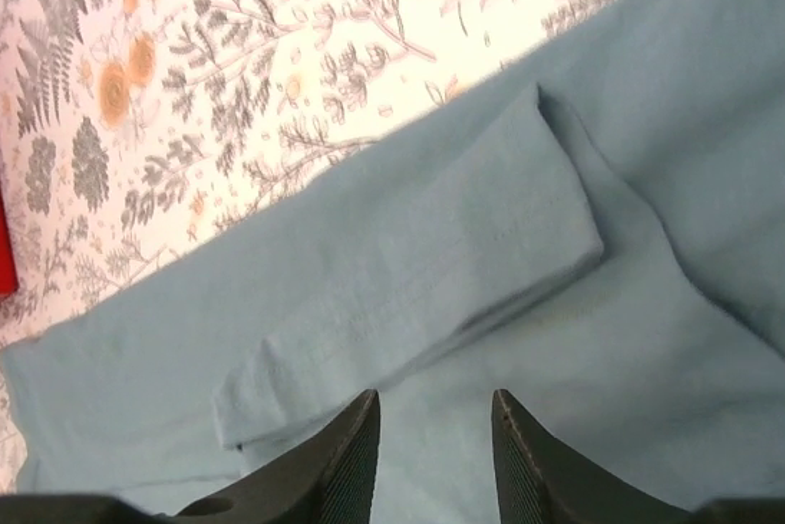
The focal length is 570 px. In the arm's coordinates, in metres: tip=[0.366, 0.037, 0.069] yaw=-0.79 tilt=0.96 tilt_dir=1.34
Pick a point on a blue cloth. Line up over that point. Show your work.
Blue cloth: at (635, 236)
Where the gripper would land: (534, 371)
Gap right in the image ≈ 0.034 m
Gap up in the image ≈ 0.045 m
Image right, in the arm's axes = (cos(yaw), sin(yaw)) = (cos(-0.79), sin(-0.79)) = (0.704, -0.710)
Image up, in the arm's axes = (-sin(yaw), cos(yaw)) = (0.710, 0.704)
Move = gap right × image right + gap up × image up = 0.034 × (0.704, -0.710) + 0.045 × (0.710, 0.704) = (0.056, 0.008) m
New position = tip + move = (0.366, 0.037) + (0.056, 0.008) = (0.422, 0.045) m
Distance to move = √(0.056² + 0.008²) = 0.057 m
Already lined up (within 0.02 m)? 0.057 ≥ 0.02, so no
